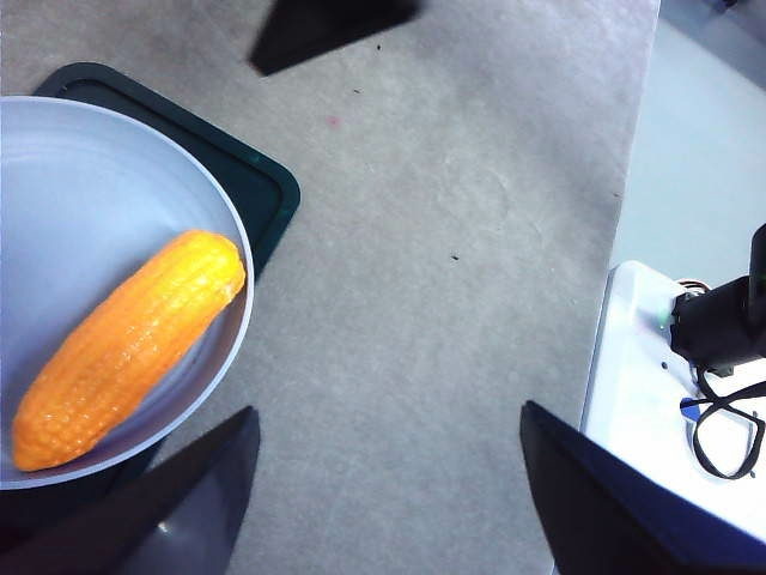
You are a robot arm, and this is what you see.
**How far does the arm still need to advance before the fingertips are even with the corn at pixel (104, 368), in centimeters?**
11.6 centimeters.

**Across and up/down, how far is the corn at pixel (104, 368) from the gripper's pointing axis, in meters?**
0.132 meters left, 0.051 meters down.

